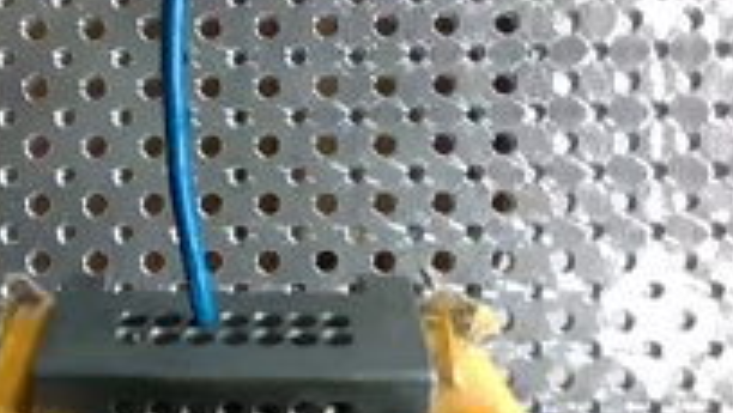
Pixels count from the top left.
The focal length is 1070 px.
Q: How far into the scene is pixel (131, 44), counting from the camera? Round it.
A: Roughly 14 in.
Q: How far into the scene is pixel (264, 80), counting from the camera? Round it.
A: Roughly 15 in.
Q: What distance separates pixel (131, 116) from the camera? Round it.
A: Roughly 15 in.
Q: Let me know the depth of pixel (332, 220). Round it.
A: Roughly 15 in.
Q: Camera distance of pixel (278, 184)? Round it.
A: Roughly 15 in.
